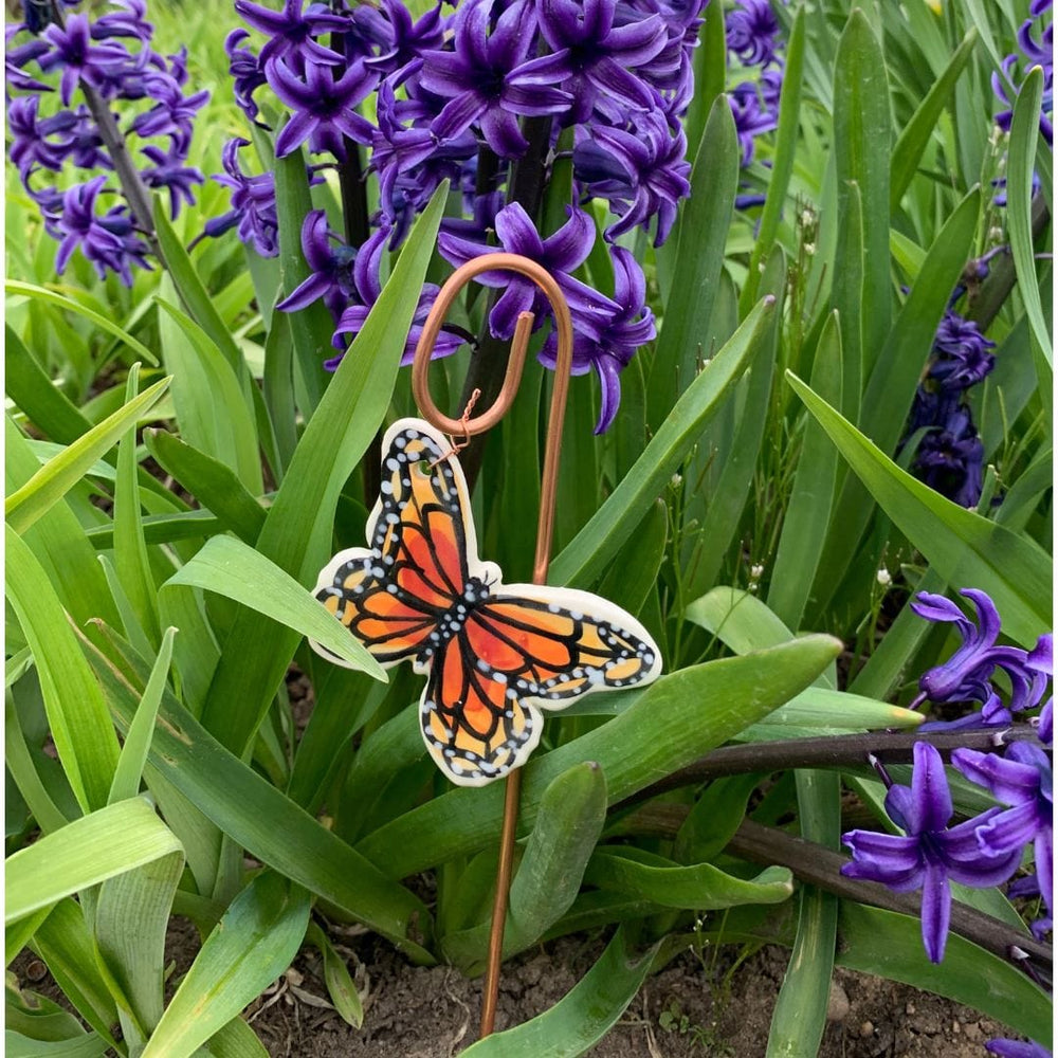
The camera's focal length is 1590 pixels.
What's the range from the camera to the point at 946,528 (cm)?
42.2
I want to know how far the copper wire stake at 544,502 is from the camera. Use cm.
38.8
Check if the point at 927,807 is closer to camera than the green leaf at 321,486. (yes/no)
Yes.
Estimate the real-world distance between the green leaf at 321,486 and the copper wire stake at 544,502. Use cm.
6.2
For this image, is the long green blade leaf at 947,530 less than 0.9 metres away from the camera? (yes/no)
Yes.
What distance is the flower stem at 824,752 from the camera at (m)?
0.378
